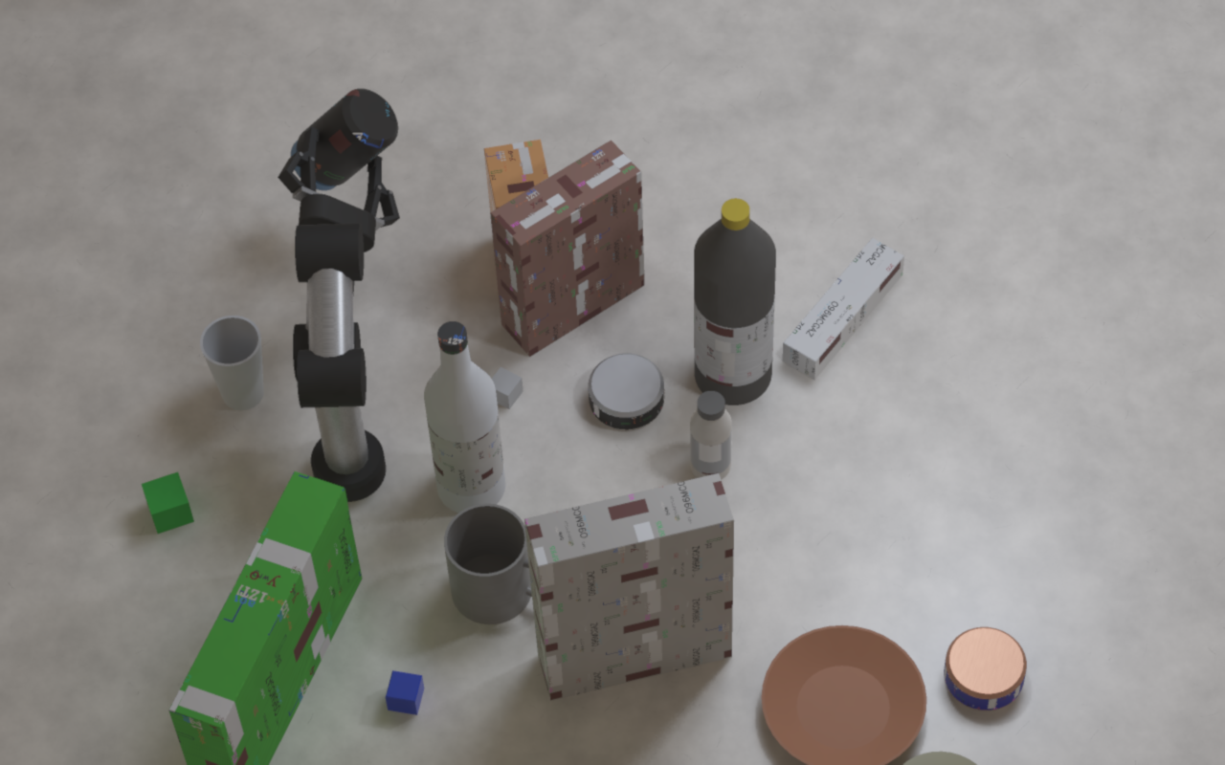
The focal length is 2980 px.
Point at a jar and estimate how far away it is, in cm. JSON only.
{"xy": [350, 137], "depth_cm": 327.6}
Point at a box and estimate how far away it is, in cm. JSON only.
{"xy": [843, 309], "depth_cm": 336.1}
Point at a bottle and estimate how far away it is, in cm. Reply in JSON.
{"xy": [734, 306], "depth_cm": 317.6}
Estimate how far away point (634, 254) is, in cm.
336.8
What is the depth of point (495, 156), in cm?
332.4
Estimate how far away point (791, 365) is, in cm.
336.4
